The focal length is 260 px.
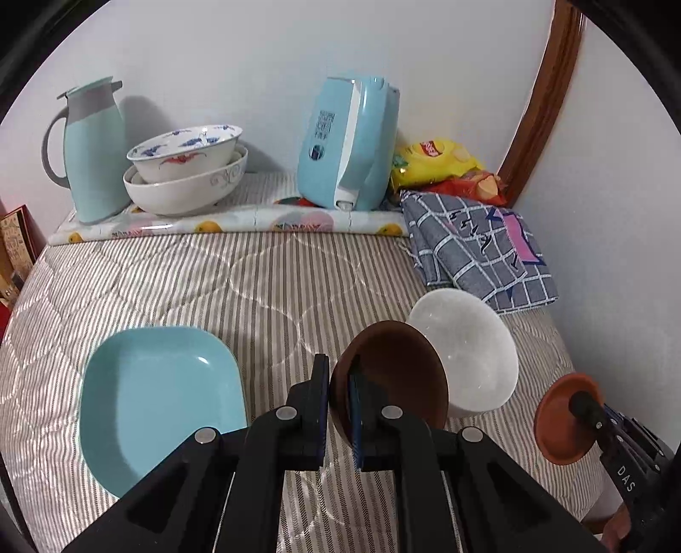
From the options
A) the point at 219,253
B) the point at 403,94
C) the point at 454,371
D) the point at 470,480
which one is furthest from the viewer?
the point at 403,94

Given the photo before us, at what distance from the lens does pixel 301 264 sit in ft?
0.996

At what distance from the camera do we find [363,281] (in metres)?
0.306

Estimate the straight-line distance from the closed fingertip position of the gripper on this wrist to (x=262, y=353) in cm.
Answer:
11.9

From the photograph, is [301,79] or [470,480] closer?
[470,480]

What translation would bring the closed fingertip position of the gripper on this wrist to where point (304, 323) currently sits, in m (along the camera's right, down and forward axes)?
(-0.032, -0.007, 0.125)

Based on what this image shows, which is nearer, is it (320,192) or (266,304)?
(266,304)

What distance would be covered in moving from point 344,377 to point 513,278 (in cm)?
34.8

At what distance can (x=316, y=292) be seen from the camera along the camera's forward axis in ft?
0.925

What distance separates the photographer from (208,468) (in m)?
0.052

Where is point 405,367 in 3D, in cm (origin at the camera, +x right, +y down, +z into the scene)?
(3.7, 3.9, 13.3)

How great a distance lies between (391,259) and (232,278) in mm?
201

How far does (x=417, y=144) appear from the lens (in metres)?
0.412

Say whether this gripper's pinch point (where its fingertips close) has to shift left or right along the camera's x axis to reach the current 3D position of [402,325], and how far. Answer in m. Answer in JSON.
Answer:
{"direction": "right", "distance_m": 0.033}

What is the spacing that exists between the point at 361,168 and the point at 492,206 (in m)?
0.237

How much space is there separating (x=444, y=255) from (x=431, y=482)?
27.9cm

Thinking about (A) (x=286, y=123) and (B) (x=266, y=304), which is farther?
(A) (x=286, y=123)

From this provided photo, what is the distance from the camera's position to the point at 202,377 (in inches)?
7.45

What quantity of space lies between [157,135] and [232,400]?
1.550ft

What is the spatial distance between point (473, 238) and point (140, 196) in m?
0.455

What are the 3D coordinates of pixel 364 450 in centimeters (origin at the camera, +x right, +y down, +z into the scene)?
(0.8, 4.5, 6.6)

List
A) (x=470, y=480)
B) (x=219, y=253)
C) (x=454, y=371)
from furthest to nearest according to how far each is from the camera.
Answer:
(x=219, y=253) > (x=454, y=371) > (x=470, y=480)

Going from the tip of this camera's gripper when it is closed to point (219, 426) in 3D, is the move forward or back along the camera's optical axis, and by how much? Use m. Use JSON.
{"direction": "forward", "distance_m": 0.041}

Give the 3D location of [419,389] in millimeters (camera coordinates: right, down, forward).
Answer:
(44, 51, 129)

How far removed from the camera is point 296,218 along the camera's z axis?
0.319 meters

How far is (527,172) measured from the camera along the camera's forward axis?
456mm

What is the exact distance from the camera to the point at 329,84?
0.268 m
